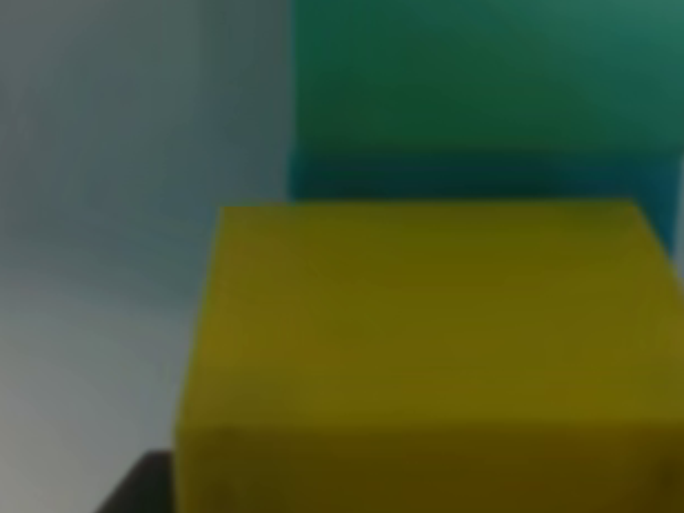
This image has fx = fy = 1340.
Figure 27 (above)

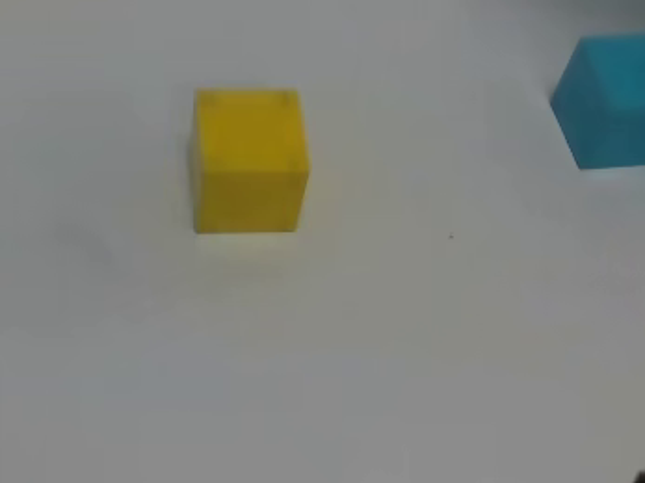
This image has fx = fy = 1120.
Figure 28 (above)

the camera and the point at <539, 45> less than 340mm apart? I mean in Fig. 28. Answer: no
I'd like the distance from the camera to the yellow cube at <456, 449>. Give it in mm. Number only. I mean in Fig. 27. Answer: 101
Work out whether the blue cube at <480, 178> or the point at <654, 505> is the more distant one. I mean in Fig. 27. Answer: blue cube at <480, 178>
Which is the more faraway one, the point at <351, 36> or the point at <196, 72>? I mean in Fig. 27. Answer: point at <196, 72>
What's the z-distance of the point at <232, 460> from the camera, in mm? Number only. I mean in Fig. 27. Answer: 100
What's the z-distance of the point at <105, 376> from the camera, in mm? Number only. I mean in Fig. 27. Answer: 202
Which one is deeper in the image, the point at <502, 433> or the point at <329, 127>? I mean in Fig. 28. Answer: point at <329, 127>
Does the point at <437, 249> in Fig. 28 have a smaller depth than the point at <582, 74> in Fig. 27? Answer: no
